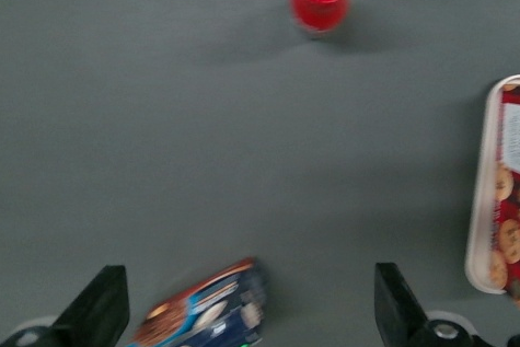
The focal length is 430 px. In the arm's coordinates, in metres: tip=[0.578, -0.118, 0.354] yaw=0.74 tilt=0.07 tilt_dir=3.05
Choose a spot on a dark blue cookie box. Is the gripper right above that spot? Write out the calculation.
Dark blue cookie box: at (194, 326)
Going straight down, the gripper lands at: (281, 139)
Error right in the image ≈ -0.099 m
Error up in the image ≈ -0.206 m
Image right, in the arm's axes = (cos(yaw), sin(yaw)) = (cos(0.74), sin(0.74)) = (0.738, 0.674)
Image up, in the arm's axes = (-sin(yaw), cos(yaw)) = (-0.674, 0.738)
Move = error right * image right + error up * image up = -0.099 * (0.738, 0.674) + (-0.206) * (-0.674, 0.738) = (0.066, -0.219) m
New position = tip + move = (0.578, -0.118) + (0.066, -0.219) = (0.644, -0.337) m
Length of the move = sqrt(0.066^2 + (-0.219)^2) = 0.229 m
Lined up (within 0.02 m)? 0.229 >= 0.02, so no
